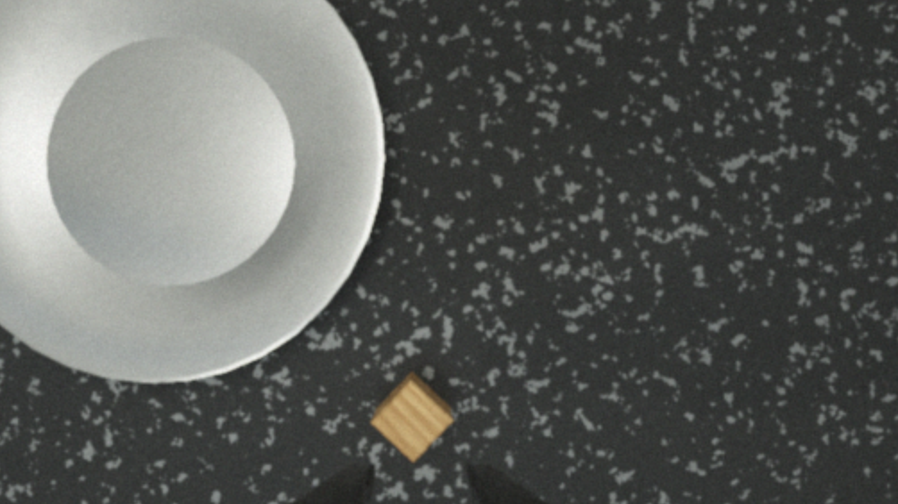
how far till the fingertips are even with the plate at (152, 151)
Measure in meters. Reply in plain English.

The along-axis distance from the fingertips to the plate at (152, 151) works out to 0.123 m.

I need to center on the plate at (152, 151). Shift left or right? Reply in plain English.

The lateral correction needed for the plate at (152, 151) is to the left.

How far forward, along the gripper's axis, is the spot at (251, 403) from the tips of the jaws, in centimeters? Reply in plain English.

In the pointing direction, the distance still to close between the jaws and the spot at (251, 403) is 12.0 cm.

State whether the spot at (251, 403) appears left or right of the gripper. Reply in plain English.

To bring the tool in line with the spot at (251, 403), nudge it left.

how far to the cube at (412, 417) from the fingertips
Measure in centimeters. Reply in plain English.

Right now, the cube at (412, 417) is 9.1 cm from the gripper tips.

